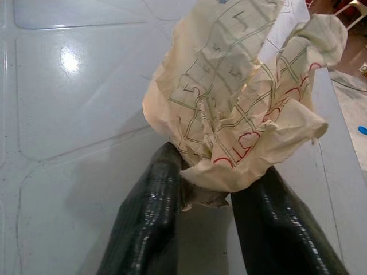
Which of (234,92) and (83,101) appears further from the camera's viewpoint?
(83,101)

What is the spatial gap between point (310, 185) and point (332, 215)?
1.8 centimetres

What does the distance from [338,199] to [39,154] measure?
6.11 inches

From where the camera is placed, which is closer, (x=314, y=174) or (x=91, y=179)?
(x=91, y=179)

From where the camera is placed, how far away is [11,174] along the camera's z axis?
89 millimetres

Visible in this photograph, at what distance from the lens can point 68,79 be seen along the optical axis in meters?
0.12

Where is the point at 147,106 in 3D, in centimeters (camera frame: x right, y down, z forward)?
(-1.5, -1.3, 9.9)

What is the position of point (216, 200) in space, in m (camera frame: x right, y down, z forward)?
(0.013, 0.024, 0.090)

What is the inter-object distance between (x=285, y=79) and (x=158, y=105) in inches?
2.03

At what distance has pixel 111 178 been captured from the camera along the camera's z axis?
0.10 meters

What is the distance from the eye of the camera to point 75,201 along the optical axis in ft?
0.29

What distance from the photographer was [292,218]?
6.1 cm

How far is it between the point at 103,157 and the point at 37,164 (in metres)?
0.03

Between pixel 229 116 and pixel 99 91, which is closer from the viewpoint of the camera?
pixel 229 116

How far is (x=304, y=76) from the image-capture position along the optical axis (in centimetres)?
8.5

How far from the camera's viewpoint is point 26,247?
0.08m

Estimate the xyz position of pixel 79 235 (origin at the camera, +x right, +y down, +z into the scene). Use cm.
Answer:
(-3.7, 3.5, 8.4)

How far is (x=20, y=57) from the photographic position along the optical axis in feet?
0.39

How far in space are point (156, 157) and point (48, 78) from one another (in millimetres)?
77

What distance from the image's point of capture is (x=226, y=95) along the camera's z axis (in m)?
0.09
